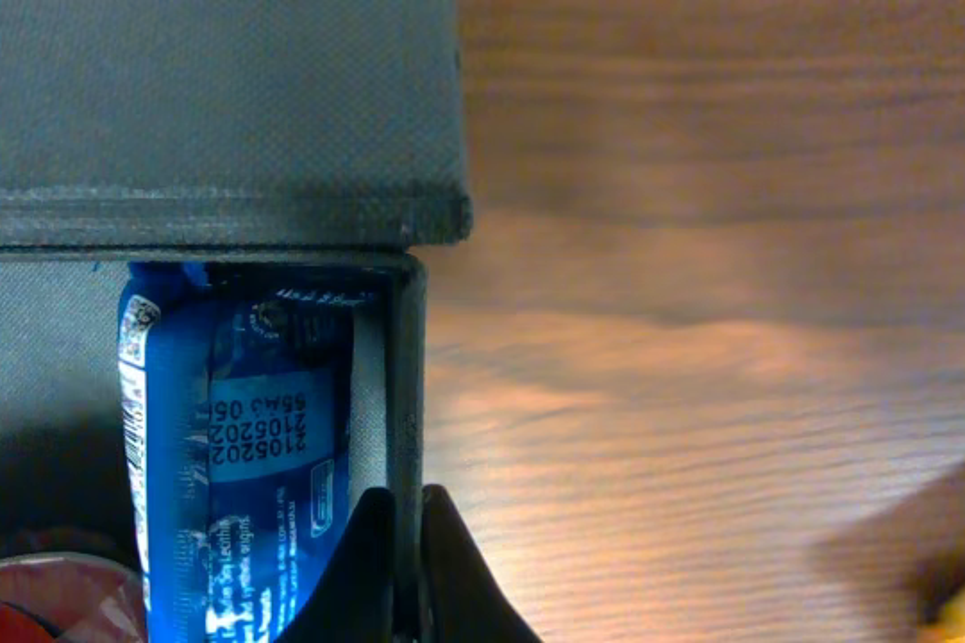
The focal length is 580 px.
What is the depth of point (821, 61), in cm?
15.3
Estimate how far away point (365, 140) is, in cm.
6.3
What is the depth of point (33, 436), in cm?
13.9
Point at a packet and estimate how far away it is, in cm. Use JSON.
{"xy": [236, 345], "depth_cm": 9.3}
